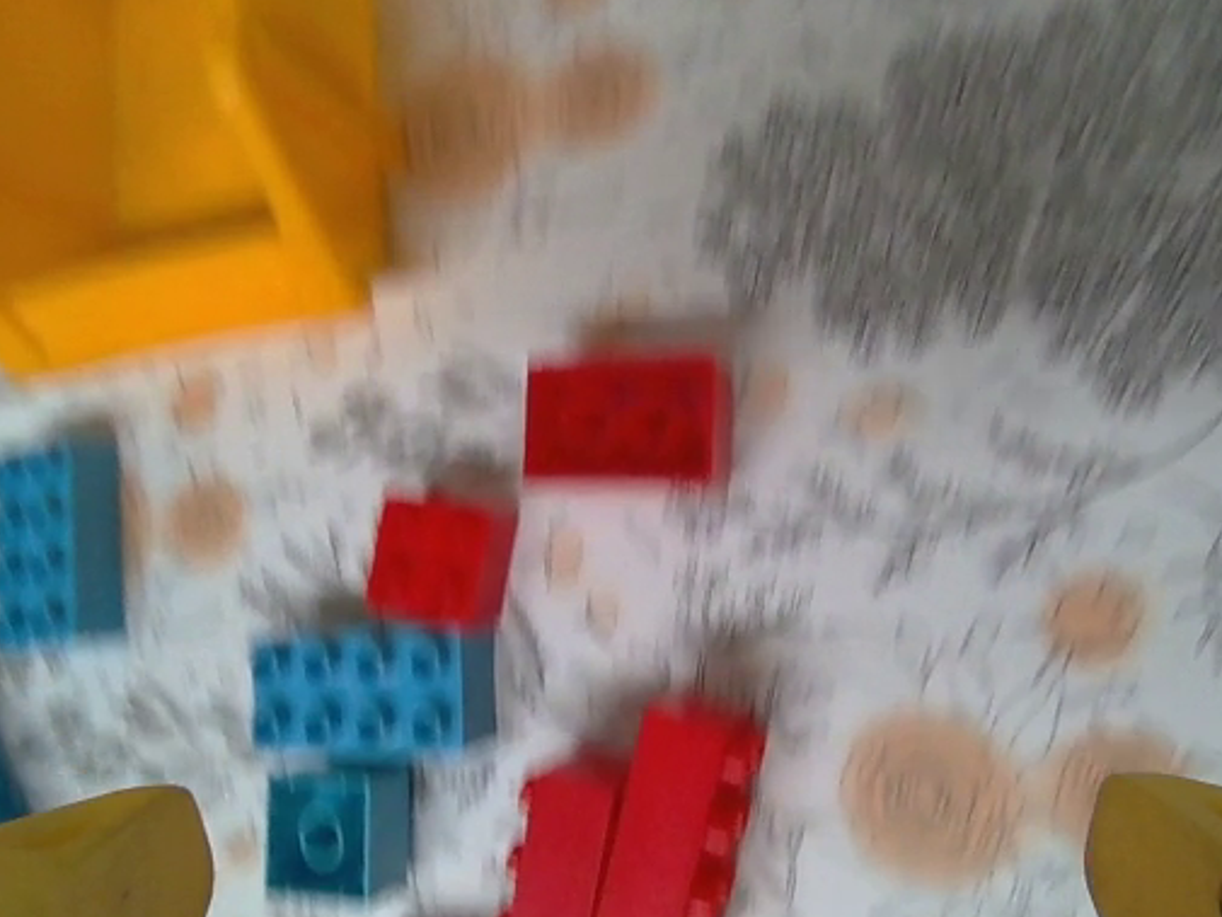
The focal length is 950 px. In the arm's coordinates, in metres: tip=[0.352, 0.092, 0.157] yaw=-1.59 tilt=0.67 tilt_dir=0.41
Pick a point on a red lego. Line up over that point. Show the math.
Red lego: at (620, 414)
Spot straight below the gripper: (829, 700)
Offset right in the image ≈ -0.043 m
Offset up in the image ≈ 0.069 m
Image right, in the arm's axes = (cos(yaw), sin(yaw)) = (cos(-1.59), sin(-1.59)) = (-0.019, -1.000)
Image up, in the arm's axes = (-sin(yaw), cos(yaw)) = (1.000, -0.019)
Move = offset right × image right + offset up × image up = -0.043 × (-0.019, -1.000) + 0.069 × (1.000, -0.019) = (0.070, 0.042) m
Goal = tip + move = (0.352, 0.092) + (0.070, 0.042) = (0.422, 0.134) m
Length of the move = √(0.070² + 0.042²) = 0.082 m
Lined up before the move (within 0.02 m)? 0.082 ≥ 0.02, so no
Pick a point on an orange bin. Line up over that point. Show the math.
Orange bin: at (131, 139)
Spot straight below the gripper: (829, 700)
Offset right in the image ≈ -0.219 m
Offset up in the image ≈ 0.182 m
Image right, in the arm's axes = (cos(yaw), sin(yaw)) = (cos(-1.59), sin(-1.59)) = (-0.019, -1.000)
Image up, in the arm's axes = (-sin(yaw), cos(yaw)) = (1.000, -0.019)
Move = offset right × image right + offset up × image up = -0.219 × (-0.019, -1.000) + 0.182 × (1.000, -0.019) = (0.186, 0.216) m
Goal = tip + move = (0.352, 0.092) + (0.186, 0.216) = (0.538, 0.308) m
Length of the move = √(0.186² + 0.216²) = 0.285 m
Lined up before the move (within 0.02 m)? 0.285 ≥ 0.02, so no
